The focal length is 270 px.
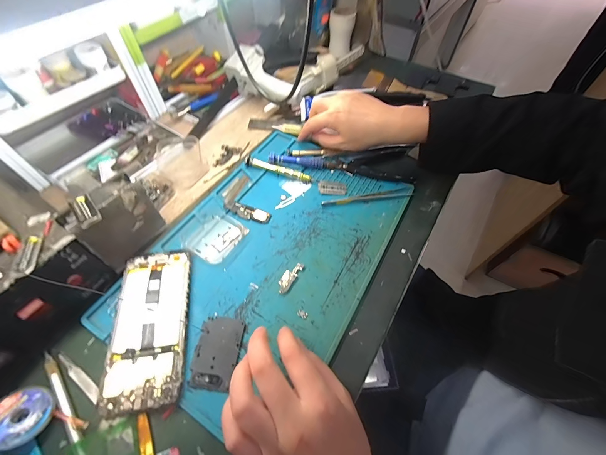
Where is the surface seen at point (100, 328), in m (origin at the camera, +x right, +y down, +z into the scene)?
(-0.213, 0.107, 0.290)

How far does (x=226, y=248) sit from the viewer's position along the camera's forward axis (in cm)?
34.7

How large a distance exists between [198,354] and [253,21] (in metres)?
0.790

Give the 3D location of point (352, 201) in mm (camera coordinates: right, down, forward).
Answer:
(72, -37, 392)

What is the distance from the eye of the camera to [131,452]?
23.5 centimetres

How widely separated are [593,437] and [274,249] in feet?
1.090

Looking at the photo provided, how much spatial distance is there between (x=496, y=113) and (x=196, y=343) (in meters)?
0.430

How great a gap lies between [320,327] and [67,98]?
1.507 feet

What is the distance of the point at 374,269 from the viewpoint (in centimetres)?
33.4

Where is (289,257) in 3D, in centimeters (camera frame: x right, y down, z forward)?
(-1.6, 3.8, 34.3)

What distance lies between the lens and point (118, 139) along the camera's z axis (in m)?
0.442

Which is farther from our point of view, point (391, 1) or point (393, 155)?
point (391, 1)

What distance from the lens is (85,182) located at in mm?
412

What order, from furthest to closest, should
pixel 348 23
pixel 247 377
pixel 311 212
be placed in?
1. pixel 348 23
2. pixel 311 212
3. pixel 247 377

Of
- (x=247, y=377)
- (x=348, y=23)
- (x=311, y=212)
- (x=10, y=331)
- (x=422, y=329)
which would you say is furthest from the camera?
(x=348, y=23)

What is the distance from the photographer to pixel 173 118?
48.5 cm

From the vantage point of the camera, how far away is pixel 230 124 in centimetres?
50.1

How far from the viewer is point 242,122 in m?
0.507

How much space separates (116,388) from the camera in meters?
0.254

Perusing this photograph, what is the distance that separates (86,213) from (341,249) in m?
0.276

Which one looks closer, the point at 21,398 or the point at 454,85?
the point at 21,398

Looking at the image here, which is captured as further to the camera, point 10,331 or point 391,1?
point 391,1

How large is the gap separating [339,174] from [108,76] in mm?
379
